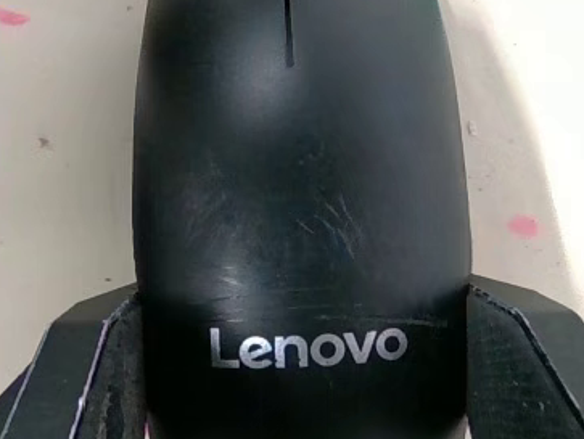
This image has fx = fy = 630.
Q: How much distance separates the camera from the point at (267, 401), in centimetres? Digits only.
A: 8.0
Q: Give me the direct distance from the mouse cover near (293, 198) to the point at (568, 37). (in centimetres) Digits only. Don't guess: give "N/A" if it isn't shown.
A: 9.0
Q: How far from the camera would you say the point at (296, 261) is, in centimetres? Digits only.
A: 8.5
